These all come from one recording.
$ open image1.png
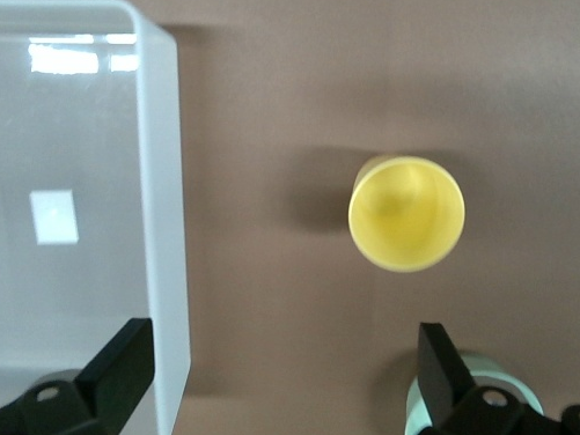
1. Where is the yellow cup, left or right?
right
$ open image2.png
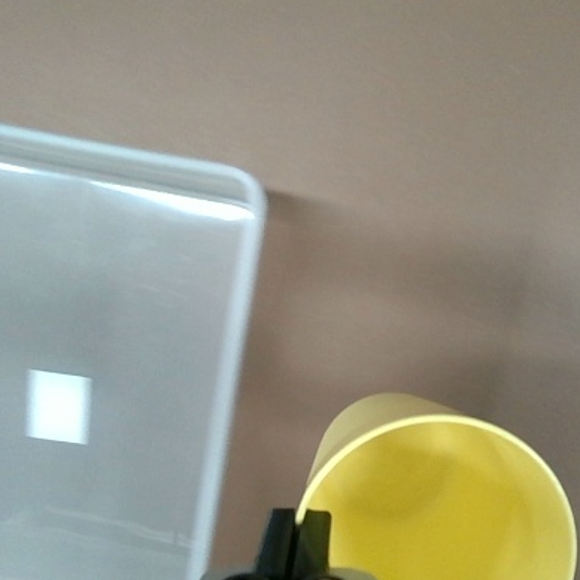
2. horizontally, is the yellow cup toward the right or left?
right
